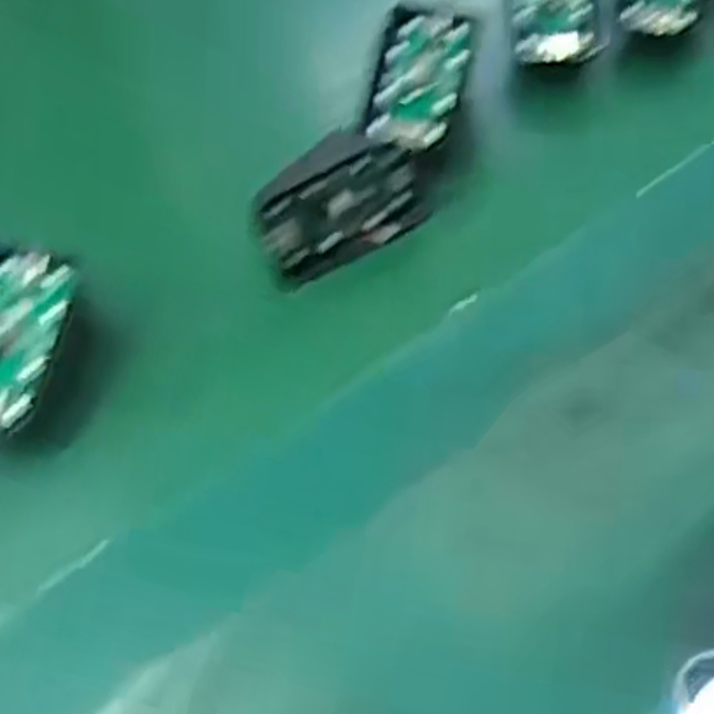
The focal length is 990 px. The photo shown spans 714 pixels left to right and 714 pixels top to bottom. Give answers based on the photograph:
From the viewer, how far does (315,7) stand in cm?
81.5

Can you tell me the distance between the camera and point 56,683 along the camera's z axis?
1.125 ft

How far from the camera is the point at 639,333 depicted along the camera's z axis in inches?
16.27

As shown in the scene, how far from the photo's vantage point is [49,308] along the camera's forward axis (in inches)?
15.13

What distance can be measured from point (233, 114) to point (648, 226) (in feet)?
1.67

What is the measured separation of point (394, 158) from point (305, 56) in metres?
0.47

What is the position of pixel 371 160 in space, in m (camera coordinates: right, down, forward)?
(0.007, -0.080, 0.410)

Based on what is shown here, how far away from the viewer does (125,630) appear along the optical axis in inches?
13.99

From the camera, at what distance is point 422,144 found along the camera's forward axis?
0.43 m

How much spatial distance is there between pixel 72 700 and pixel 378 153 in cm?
23.3

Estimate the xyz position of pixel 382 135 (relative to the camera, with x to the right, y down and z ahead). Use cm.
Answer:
(1.2, -9.6, 43.7)

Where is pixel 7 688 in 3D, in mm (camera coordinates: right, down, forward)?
(-113, 109, 339)

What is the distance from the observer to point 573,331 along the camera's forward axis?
0.42 metres

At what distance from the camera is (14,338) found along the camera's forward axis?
38.5 cm

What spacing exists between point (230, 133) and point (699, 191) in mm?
521

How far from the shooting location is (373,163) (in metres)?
0.41
